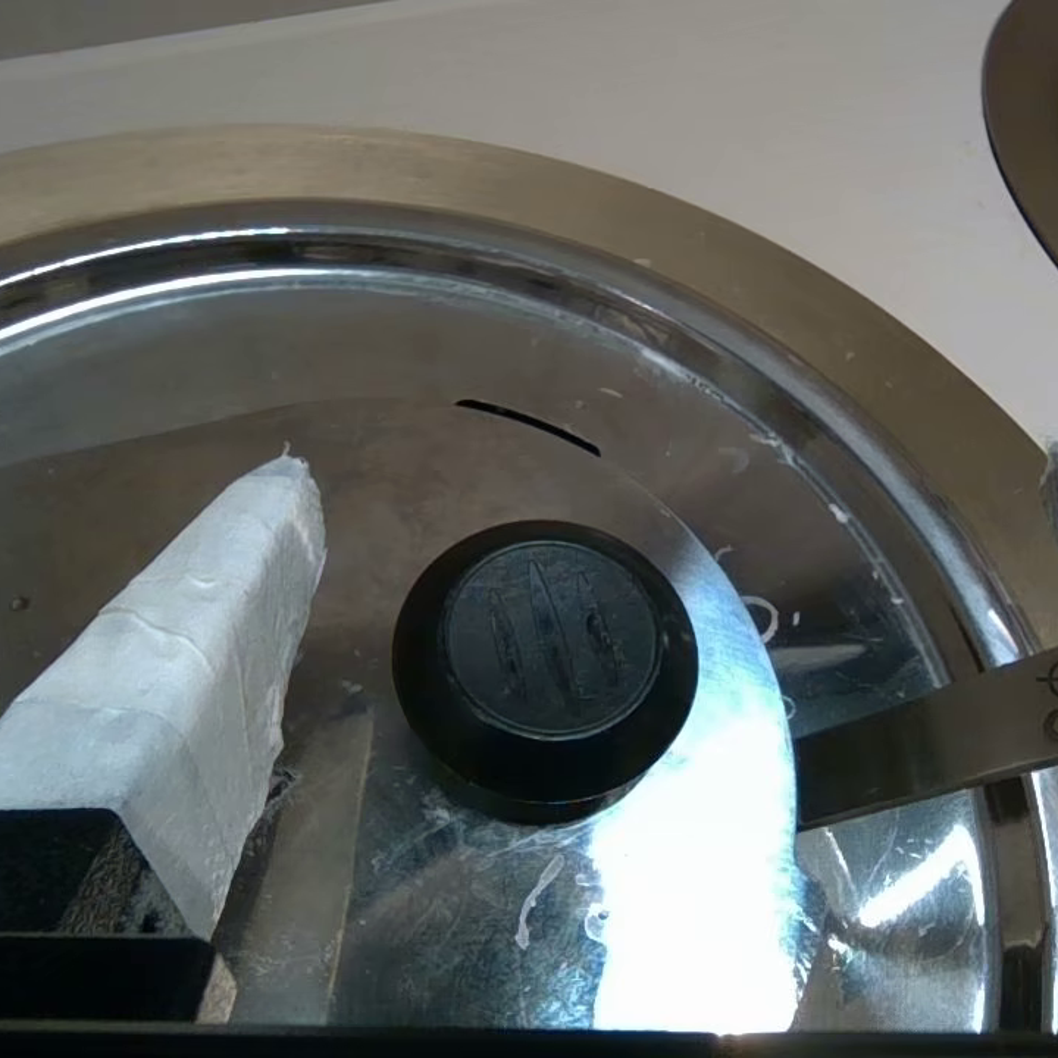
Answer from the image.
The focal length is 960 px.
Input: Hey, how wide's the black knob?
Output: About 4.3 cm
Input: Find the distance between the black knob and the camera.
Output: About 13.7 cm
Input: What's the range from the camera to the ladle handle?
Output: About 14.0 cm
